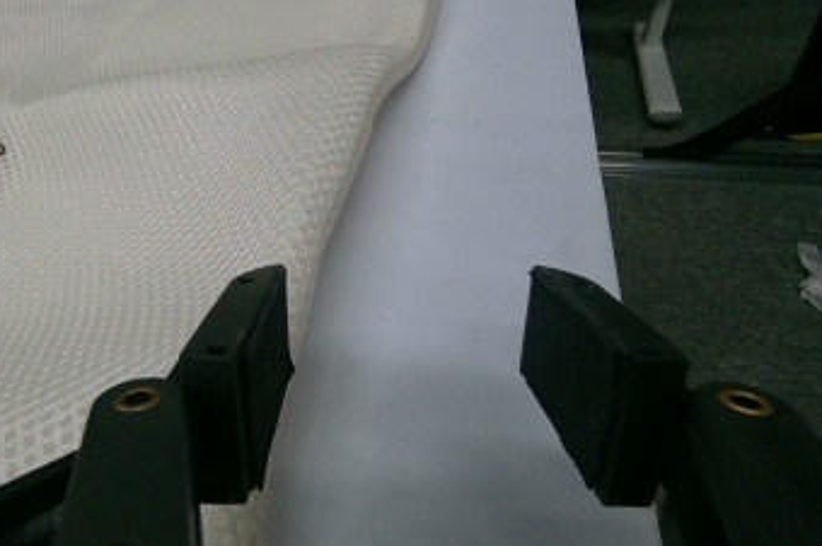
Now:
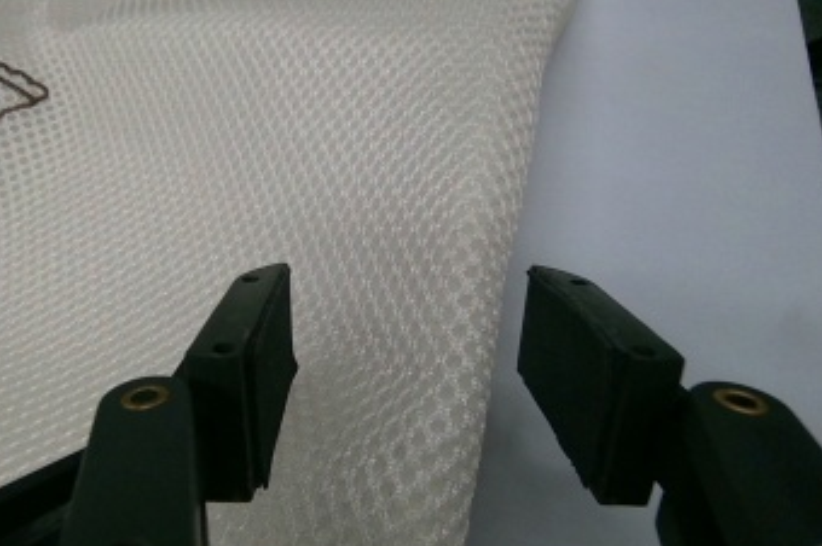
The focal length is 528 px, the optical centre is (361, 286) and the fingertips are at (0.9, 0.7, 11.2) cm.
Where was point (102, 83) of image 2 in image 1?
[49, 139]
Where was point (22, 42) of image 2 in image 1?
out of view
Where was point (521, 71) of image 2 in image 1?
[347, 93]
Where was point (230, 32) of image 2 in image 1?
[147, 91]
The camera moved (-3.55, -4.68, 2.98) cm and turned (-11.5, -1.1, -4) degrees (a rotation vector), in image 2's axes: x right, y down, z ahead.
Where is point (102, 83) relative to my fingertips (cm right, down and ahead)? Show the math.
Same point in image 1: (49, 139)
Lens distortion: small
Without the rotation = (49, 139) rotated by (11.5, 1.1, 4) degrees = (52, -5)
Disparity in y = -5 - 83 = -88 px
Pixels from centre = -5 - 286 = -291 px
Depth = (focal length * move down - pixels from centre * move ahead) / disparity = (528 * (-4.68) - (-291) * 2.98) / (-88) = (-2471.04 - (-867.18)) / (-88) = -1603.86 / (-88) = 18.2 cm
Right of the camera = (x - centre x) * depth / focal length = (102 - 361) * 18.2 / 528 = -8.9 cm
Down from the camera = (y - centre y) * depth / focal length = (83 - 286) * 18.2 / 528 = -7.0 cm
Offset = (right, down, depth) - fingertips = (-8.9, -7.0, 18.2) - (0.9, 0.7, 11.2) = (-9.8, -7.7, 7.0) cm
Is that point where the fingertips would close? no
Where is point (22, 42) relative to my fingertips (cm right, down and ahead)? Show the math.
Same point in image 1: out of view, so can't triangulate
Depth by eye ~ 18.6 cm
Right of the camera ~ -12.1 cm
Down from the camera ~ -8.7 cm
Offset = (right, down, depth) - fingertips = (-12.1, -8.7, 18.6) - (0.9, 0.7, 11.2) = (-13.0, -9.4, 7.4) cm
Is that point where the fingertips would close? no
